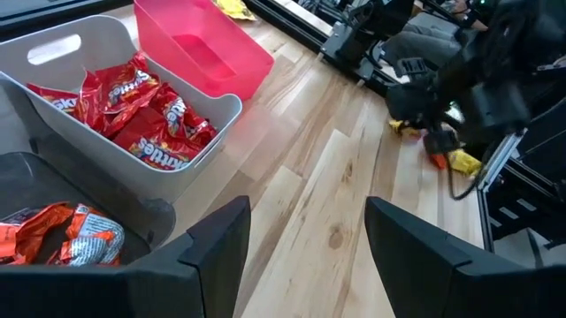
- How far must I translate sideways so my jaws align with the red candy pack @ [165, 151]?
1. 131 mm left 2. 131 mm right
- 1
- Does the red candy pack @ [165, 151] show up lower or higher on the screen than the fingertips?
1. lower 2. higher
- 2
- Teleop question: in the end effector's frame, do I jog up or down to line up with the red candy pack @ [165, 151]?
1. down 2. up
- 1
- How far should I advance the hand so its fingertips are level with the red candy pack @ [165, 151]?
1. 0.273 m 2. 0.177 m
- 2
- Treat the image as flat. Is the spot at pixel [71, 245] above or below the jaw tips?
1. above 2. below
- 2
